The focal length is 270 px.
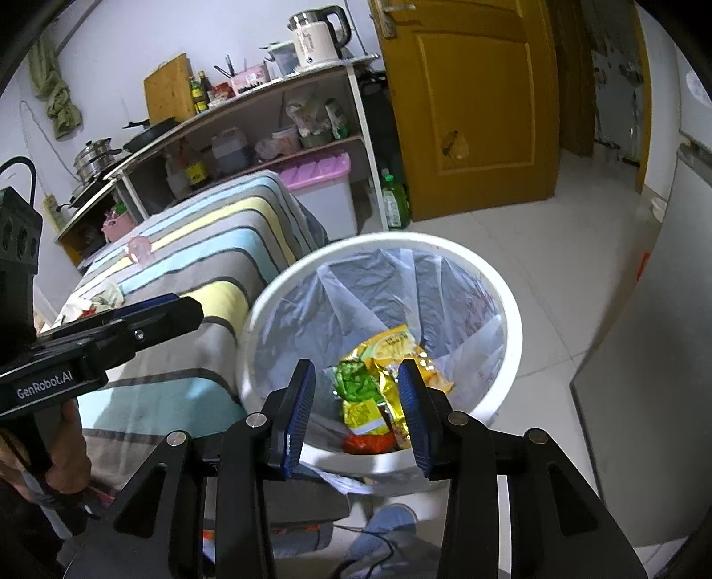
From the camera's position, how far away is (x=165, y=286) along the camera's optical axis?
25.8 cm

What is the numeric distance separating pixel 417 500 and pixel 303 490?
0.385 m

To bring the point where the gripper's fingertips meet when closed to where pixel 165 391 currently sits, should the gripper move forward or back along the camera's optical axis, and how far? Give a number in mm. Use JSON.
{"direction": "forward", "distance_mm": 25}

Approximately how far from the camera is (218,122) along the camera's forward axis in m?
0.997

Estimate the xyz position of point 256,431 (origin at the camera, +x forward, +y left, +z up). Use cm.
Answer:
(7.1, 2.9, -3.9)

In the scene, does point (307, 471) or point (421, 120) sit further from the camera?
point (421, 120)

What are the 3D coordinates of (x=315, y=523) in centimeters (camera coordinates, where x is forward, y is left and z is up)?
(19.0, 3.6, -20.8)

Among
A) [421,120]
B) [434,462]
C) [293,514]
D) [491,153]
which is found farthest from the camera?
[491,153]

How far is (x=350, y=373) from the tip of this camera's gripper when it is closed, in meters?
0.178

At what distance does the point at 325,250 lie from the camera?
0.300 m

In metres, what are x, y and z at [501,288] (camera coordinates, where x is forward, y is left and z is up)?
(0.204, -0.122, 0.009)

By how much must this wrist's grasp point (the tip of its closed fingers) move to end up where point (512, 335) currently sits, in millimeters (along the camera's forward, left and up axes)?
(43, -112, 11)

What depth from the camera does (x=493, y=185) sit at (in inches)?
40.82

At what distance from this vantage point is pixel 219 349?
0.184 m

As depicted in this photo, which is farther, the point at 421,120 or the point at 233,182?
the point at 421,120

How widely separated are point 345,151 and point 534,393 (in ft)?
3.976

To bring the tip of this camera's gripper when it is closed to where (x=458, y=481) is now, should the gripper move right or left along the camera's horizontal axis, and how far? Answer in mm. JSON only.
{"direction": "right", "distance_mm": 25}

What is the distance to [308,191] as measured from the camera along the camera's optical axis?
3.164ft

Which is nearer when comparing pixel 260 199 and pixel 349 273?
pixel 349 273

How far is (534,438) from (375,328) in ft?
0.973

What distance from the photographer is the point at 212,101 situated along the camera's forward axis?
90.3cm

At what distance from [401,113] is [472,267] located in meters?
0.874

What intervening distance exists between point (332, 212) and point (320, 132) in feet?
1.220

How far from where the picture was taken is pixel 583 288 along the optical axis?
710 millimetres

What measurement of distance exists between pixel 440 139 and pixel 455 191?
0.795 feet

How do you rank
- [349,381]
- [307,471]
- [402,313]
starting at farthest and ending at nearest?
1. [402,313]
2. [349,381]
3. [307,471]

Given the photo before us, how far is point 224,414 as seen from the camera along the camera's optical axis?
15.8 centimetres
